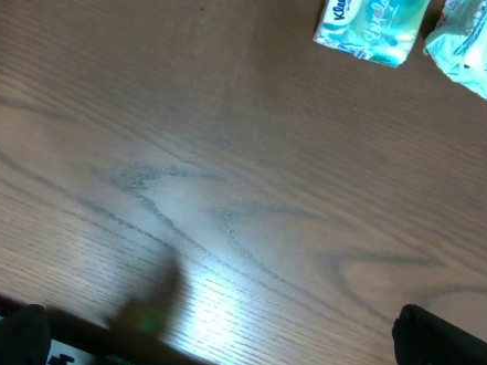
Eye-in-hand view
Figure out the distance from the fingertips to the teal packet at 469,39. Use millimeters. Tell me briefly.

The teal packet at 469,39 is located 287 mm from the end effector's fingertips.

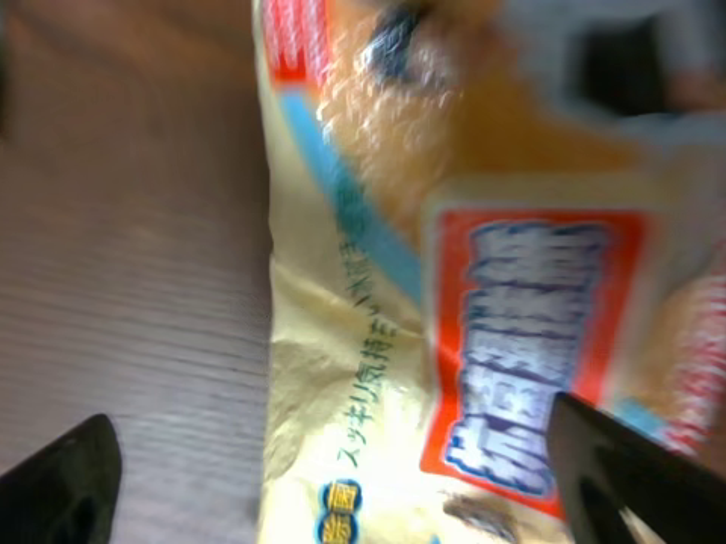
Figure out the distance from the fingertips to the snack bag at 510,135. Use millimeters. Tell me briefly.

The snack bag at 510,135 is located 76 mm from the end effector's fingertips.

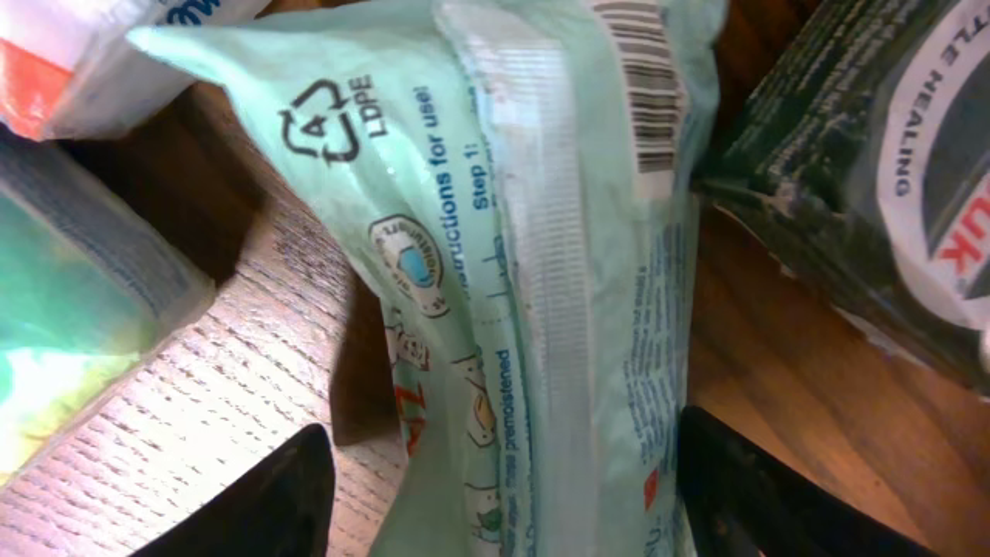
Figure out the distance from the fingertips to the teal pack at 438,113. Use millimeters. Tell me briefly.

The teal pack at 438,113 is located 66 mm from the end effector's fingertips.

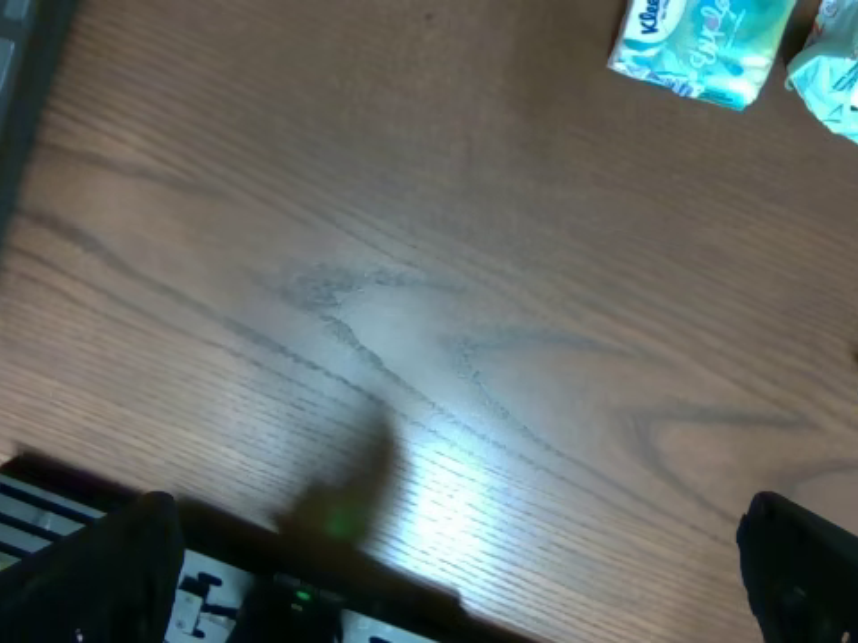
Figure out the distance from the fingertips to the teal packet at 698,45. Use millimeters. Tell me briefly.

The teal packet at 698,45 is located 265 mm from the end effector's fingertips.

